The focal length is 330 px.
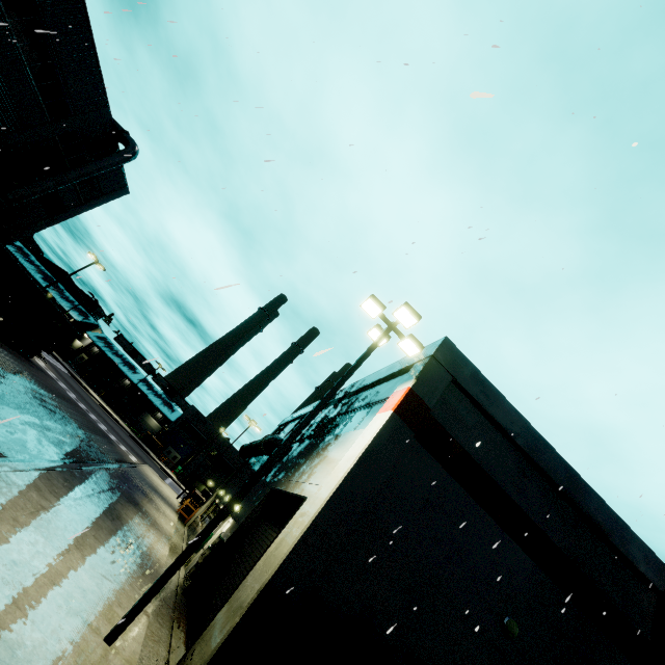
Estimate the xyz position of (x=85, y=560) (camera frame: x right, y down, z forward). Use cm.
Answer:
(-583, 539, 786)

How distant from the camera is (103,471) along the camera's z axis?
53.8 feet

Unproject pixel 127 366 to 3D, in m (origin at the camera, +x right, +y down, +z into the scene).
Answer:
(-41.00, 6.75, 66.44)

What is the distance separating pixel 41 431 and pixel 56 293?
198ft

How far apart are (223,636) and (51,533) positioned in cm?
458

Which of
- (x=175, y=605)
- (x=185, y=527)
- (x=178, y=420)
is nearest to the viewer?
(x=175, y=605)

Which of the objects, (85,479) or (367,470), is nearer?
(367,470)

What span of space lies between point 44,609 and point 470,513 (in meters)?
9.66

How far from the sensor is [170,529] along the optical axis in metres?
18.6

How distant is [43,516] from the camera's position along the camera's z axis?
7840mm

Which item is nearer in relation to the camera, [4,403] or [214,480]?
[4,403]

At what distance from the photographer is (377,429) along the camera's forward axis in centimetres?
927

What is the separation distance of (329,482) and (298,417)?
53.0 feet

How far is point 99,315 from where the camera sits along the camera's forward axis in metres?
69.1

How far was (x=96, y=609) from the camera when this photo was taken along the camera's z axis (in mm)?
6633

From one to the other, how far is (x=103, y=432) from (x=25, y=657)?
98.3ft

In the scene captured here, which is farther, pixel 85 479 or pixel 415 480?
pixel 85 479

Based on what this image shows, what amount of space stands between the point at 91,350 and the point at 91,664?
254 ft

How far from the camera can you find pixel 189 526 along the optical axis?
2422 cm

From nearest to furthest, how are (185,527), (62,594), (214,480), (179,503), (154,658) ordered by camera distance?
(62,594) < (154,658) < (185,527) < (179,503) < (214,480)

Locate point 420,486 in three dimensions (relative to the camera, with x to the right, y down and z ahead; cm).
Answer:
(246, 433, 933)

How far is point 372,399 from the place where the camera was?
13.1 meters

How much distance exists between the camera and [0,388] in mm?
14492
